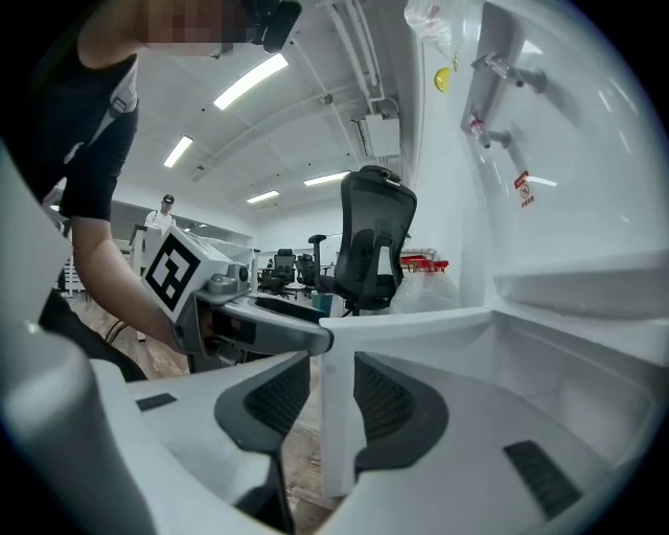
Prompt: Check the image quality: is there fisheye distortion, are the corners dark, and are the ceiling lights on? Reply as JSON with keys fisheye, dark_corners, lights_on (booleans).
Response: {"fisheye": true, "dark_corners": true, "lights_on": true}

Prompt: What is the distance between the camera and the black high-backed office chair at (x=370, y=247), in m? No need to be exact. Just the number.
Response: 0.9

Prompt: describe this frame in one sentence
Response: A fisheye wrist-camera view of a bright white room, with dark gripper jaws in the foreground, a person in a dark short-sleeved top on the left holding another gripper device, black office chairs behind, and a glossy white fixture with metal fittings on the right.

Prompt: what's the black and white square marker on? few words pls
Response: on a white block attached to the handheld gripper

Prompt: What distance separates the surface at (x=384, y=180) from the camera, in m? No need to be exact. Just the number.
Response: 0.7

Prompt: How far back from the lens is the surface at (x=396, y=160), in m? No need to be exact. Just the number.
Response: 3.0

